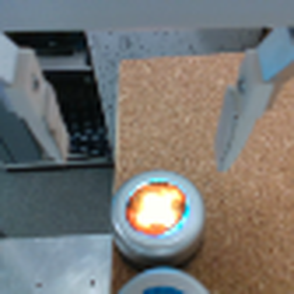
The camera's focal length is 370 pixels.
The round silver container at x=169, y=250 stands 4 centimeters high.
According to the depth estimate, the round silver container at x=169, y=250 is 24 centimeters from the camera.
